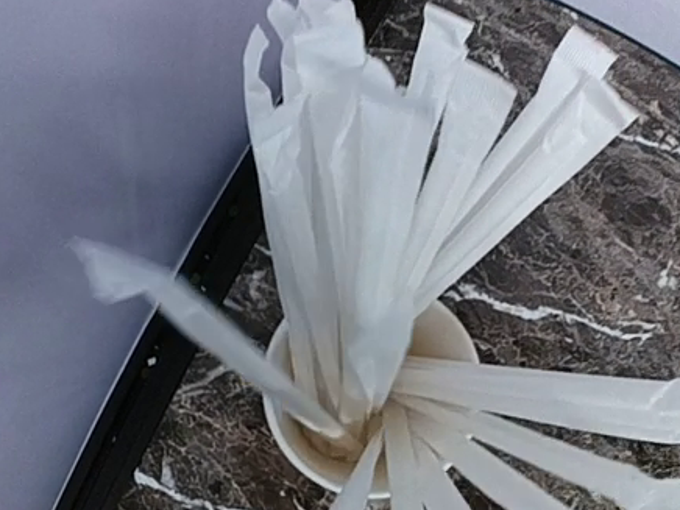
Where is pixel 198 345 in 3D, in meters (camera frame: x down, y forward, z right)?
(0.054, 0.313, -0.085)

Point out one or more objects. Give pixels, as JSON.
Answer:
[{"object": "straw cup", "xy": [446, 332]}]

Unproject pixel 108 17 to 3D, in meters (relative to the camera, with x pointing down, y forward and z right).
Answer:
(-0.100, 0.193, -0.093)

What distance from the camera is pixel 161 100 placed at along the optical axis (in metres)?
0.26

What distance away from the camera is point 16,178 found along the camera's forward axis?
0.593 feet

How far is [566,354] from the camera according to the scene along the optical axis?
1.080ft

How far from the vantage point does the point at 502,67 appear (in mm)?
414

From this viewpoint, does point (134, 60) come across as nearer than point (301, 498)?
Yes

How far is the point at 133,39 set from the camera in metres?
0.22

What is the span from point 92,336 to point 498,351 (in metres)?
0.25

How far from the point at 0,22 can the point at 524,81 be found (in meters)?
0.38

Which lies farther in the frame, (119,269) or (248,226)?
(248,226)

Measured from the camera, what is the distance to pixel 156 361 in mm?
327

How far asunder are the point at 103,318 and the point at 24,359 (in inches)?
2.70

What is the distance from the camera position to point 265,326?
322 mm

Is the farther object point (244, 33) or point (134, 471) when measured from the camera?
point (244, 33)

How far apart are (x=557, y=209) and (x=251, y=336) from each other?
0.23m

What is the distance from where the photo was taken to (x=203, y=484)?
28.5 cm
